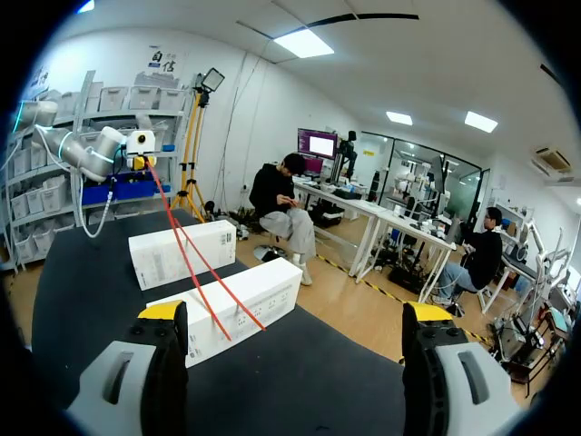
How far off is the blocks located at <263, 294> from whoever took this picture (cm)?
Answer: 28.9 centimetres
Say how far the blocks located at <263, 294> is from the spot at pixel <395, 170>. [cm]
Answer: 595.4 centimetres
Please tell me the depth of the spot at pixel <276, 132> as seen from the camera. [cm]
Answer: 308.0 centimetres
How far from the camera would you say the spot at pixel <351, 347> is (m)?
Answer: 0.311 metres
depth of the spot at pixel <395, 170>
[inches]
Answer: 200.7 inches
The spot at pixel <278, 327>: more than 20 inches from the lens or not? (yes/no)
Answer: no
